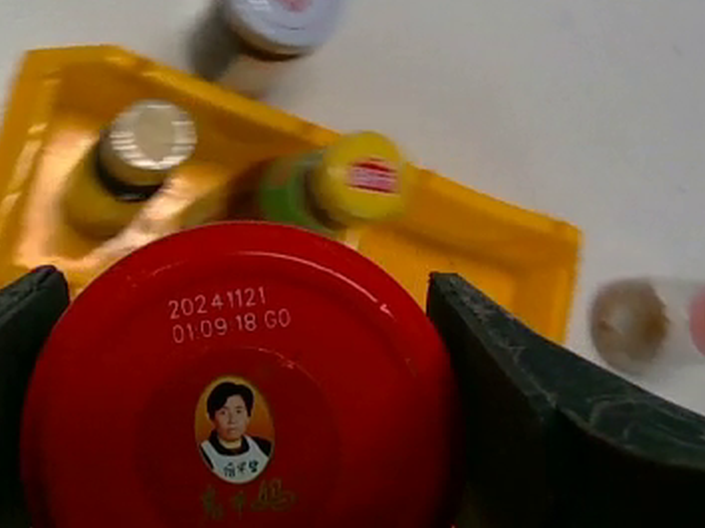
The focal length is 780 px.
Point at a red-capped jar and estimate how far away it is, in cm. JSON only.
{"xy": [239, 431], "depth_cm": 10.6}
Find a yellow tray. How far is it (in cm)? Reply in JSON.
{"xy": [518, 254], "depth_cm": 48.8}
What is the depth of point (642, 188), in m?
0.57
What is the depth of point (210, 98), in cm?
38.0
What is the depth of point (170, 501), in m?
0.10
